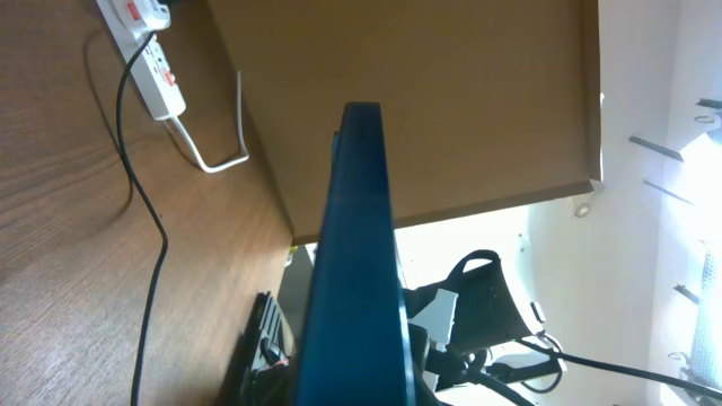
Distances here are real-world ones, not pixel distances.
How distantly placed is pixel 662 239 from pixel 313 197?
293.3 cm

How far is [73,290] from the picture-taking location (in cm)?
29.6

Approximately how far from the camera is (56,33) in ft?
1.133

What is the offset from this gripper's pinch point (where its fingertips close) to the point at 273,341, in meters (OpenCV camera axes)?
(-0.147, 0.197, 0.518)

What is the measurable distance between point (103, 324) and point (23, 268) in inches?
3.21

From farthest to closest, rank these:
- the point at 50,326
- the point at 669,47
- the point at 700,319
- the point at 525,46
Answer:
the point at 700,319 > the point at 669,47 > the point at 525,46 > the point at 50,326

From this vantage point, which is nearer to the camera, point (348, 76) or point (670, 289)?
point (348, 76)

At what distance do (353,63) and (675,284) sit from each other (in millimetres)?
3079

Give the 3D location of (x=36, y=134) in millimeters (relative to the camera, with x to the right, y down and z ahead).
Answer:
(-267, -57, 298)

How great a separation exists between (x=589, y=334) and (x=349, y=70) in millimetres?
3442

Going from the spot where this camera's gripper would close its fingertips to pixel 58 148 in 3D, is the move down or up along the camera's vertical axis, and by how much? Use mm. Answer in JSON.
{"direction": "up", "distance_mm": 82}

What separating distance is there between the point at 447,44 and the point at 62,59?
0.669m

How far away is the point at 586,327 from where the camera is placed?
316.2cm

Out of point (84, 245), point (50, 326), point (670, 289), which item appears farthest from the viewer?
point (670, 289)

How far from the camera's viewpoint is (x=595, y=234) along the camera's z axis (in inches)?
110.92

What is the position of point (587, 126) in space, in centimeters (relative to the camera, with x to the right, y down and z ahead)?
(51.8, -17.7, 83.6)

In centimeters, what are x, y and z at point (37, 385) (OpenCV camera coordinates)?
(-22.5, 12.6, 25.2)

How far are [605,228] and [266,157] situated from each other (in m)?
2.837

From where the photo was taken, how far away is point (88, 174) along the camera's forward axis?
34.0 cm

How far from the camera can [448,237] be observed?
2.968m

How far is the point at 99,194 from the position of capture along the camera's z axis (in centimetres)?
34.8

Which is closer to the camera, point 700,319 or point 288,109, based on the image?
point 288,109

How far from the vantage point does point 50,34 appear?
0.338 m

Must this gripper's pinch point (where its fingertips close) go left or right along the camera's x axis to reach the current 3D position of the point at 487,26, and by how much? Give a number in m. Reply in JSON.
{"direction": "right", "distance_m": 0.265}

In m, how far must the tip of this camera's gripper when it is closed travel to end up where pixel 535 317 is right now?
0.209

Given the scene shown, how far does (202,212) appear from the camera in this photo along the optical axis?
53.0 centimetres

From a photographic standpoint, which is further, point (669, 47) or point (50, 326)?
point (669, 47)
